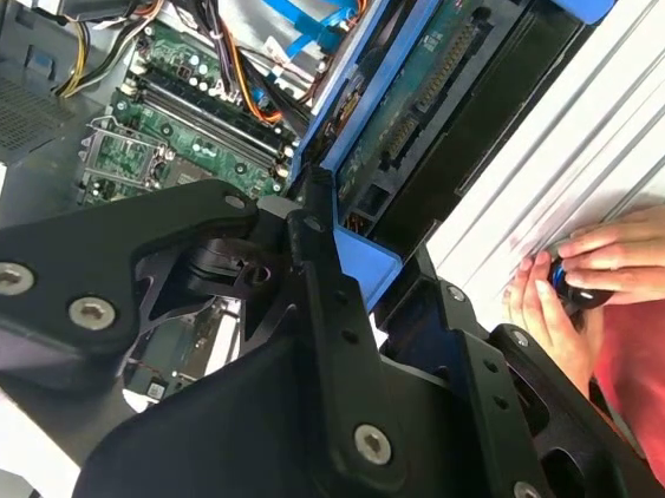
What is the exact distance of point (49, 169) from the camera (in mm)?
365

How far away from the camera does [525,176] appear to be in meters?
0.465

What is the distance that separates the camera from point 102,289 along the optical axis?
7.0cm

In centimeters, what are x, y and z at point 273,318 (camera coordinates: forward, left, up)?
(10.0, 1.3, -1.5)

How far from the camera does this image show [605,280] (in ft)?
1.480

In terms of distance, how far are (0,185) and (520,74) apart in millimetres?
326

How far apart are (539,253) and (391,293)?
42.5 centimetres

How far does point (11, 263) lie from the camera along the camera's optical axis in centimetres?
6.6

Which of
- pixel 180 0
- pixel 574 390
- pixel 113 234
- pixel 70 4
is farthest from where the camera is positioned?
pixel 180 0

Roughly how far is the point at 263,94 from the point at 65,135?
0.160 meters

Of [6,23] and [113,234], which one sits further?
[6,23]

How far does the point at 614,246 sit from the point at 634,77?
0.506 feet

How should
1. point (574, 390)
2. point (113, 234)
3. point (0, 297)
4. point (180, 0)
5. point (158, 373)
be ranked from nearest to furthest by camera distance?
1. point (0, 297)
2. point (113, 234)
3. point (574, 390)
4. point (180, 0)
5. point (158, 373)

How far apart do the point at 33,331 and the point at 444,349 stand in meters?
0.078

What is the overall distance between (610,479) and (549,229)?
1.475 feet

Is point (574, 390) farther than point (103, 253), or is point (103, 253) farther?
point (574, 390)

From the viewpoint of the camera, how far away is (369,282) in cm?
13.0

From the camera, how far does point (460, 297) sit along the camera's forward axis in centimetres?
12.3

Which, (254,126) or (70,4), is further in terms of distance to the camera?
(254,126)

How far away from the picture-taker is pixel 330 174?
0.152m

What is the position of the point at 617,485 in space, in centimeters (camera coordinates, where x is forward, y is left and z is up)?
(8.5, -5.2, -4.3)

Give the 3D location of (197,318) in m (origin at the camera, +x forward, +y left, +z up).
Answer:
(0.499, 0.143, -0.073)

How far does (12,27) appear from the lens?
390mm
